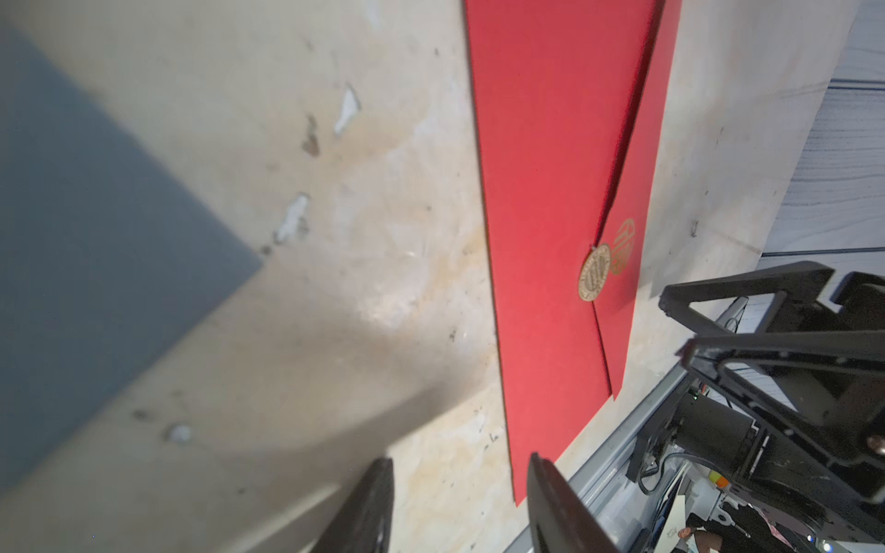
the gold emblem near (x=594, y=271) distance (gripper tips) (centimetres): 9.8
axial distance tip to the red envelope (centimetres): 4.5
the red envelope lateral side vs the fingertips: right
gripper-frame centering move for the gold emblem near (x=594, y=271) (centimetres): right 6.4 / up 3.3
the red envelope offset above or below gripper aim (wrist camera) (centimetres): up 10.3
